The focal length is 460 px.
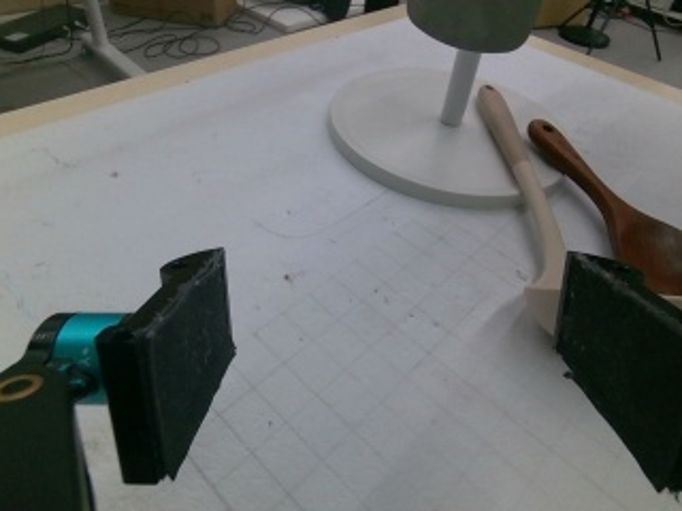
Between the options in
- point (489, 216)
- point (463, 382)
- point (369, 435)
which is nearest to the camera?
point (369, 435)

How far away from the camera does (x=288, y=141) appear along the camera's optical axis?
0.375 meters

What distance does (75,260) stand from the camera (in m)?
0.268

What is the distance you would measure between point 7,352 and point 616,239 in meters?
0.355

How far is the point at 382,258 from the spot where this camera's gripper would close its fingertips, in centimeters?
17.7

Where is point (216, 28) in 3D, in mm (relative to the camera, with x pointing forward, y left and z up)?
(2117, 571, 1040)

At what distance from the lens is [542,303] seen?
23.5 centimetres

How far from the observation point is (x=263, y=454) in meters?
0.200

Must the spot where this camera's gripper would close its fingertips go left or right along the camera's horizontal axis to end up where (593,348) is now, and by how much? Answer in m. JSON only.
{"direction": "right", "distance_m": 0.037}

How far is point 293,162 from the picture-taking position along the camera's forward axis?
353 mm

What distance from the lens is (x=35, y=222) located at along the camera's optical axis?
287 millimetres

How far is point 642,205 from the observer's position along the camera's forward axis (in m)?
0.356

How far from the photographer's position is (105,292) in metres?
0.254

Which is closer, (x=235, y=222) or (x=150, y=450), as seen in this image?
(x=150, y=450)

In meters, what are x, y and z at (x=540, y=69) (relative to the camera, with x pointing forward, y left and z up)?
(0.530, -0.231, 0.216)

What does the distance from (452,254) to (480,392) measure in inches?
3.84

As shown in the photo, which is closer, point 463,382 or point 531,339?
point 463,382

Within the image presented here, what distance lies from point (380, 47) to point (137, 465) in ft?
1.765

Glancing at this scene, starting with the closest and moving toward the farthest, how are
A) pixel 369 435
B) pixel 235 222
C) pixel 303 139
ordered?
pixel 369 435, pixel 235 222, pixel 303 139

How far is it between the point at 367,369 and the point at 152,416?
0.174m

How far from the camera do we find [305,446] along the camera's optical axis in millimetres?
204

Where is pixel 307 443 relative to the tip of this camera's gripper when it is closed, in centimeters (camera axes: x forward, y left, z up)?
(9.2, 2.6, -7.6)

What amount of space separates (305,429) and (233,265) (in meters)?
0.109

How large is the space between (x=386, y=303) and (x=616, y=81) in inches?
17.83

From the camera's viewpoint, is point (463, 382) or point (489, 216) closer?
point (463, 382)

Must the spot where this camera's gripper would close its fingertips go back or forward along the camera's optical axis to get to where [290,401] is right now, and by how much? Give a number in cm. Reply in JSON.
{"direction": "forward", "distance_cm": 10.5}

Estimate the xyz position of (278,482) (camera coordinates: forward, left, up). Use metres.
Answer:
(0.193, 0.026, -0.095)
